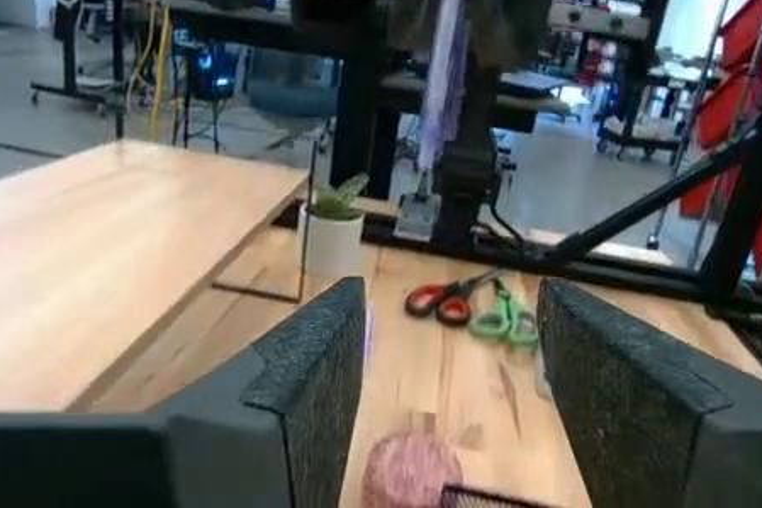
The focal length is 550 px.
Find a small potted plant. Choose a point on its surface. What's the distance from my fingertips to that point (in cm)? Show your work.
Where the fingertips would meet: at (457, 304), depth ≈ 11.0 cm
Small potted plant: at (331, 221), depth ≈ 63.3 cm
Forward = object depth − fingertip depth = 63.3 − 11.0 = 52.3 cm
Right of the fingertips ≈ -9.6 cm
Down from the fingertips ≈ -0.3 cm
Distance = √(forward² + right² + down²) = √(52.3² + (-9.6)² + (-0.3)²) = 53.2 cm
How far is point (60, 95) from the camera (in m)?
4.114
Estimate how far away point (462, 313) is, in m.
0.611
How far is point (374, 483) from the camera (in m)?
0.336
